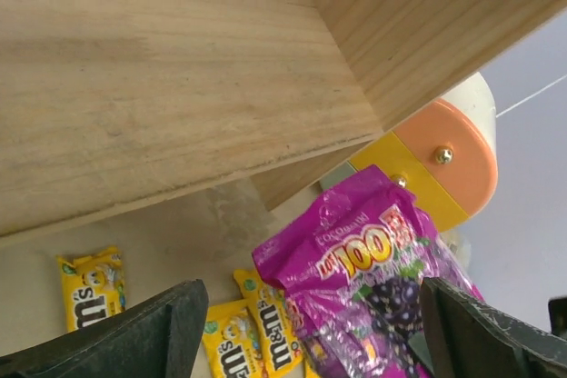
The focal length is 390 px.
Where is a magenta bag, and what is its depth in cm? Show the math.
Pixel: (349, 259)
Opposite edges: (306, 352), (453, 255)
Size in pixels = √((453 - 306)² + (352 - 255)²) = 176 px
Real size ≈ 12.7 cm
Depth = focal length × real size / size in pixels = 390 × 12.7 / 176 = 28.1 cm
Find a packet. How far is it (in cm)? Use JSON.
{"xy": [92, 274], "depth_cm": 33.8}
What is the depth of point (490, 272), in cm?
82.7
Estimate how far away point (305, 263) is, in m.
0.250
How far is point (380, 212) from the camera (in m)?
0.277
